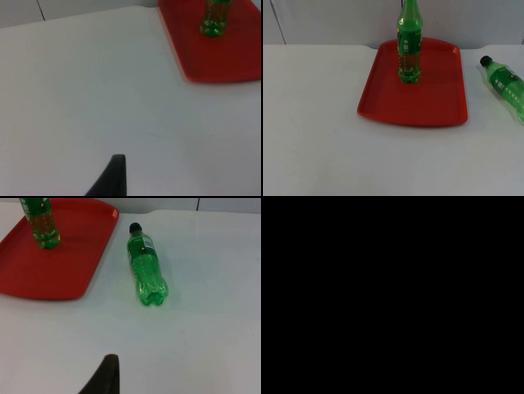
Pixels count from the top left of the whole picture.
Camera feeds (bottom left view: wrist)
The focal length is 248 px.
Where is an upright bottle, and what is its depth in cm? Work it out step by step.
Pixel: (41, 222)
Endpoints: (30, 224), (53, 218)
Apparent size = √((53 - 30)² + (224 - 218)²) = 24 px
Actual size ≈ 5.2 cm
Depth = focal length · actual size / apparent size = 248 · 5.2 / 24 = 53.7 cm
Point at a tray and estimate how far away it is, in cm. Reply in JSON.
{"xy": [73, 259], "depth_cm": 58.8}
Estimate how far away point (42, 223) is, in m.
0.56
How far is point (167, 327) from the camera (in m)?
0.46
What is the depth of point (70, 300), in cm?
51.2
